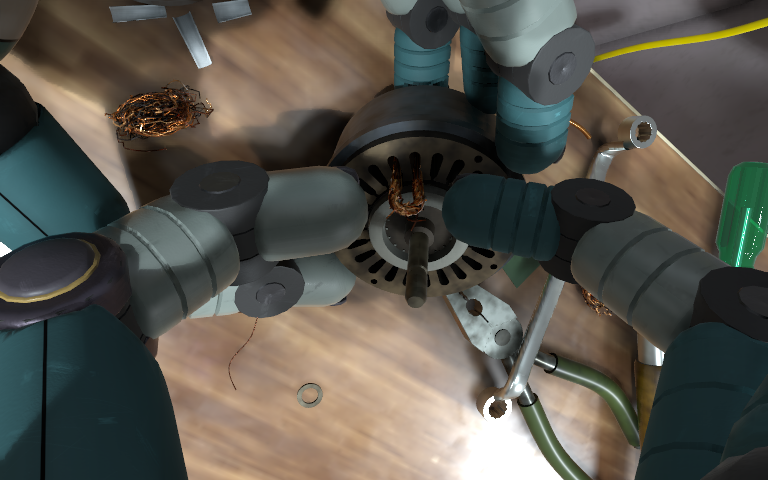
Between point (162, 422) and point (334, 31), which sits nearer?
point (162, 422)

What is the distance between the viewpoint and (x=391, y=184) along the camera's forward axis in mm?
200

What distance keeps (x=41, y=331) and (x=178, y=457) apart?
4.1cm

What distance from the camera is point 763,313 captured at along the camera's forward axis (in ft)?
0.389

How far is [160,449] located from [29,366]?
3.2 centimetres

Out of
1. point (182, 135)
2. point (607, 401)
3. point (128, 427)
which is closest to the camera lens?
point (128, 427)

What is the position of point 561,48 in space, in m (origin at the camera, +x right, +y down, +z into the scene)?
(0.055, -0.059, 0.158)

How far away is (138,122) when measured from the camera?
229mm

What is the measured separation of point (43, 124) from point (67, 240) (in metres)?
0.045

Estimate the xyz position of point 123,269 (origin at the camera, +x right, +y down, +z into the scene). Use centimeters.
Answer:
(-6.6, 0.8, 13.0)

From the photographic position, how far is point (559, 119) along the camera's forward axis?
17.8 centimetres

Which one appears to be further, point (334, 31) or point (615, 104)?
point (615, 104)

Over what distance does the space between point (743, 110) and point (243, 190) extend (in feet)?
2.002

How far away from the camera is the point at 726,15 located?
0.673 meters

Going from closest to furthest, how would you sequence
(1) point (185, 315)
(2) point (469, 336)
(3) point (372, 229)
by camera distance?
1. (1) point (185, 315)
2. (3) point (372, 229)
3. (2) point (469, 336)

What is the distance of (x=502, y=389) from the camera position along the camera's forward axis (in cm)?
29.7

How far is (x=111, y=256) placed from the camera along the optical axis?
13.1cm

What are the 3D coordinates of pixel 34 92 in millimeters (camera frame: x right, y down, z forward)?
(-156, -66, 227)

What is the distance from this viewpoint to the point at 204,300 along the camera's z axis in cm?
15.4

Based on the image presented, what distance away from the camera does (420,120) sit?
19.4 centimetres

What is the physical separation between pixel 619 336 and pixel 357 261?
206 mm

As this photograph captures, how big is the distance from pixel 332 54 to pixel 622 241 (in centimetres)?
17.5

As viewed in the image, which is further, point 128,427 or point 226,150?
point 226,150
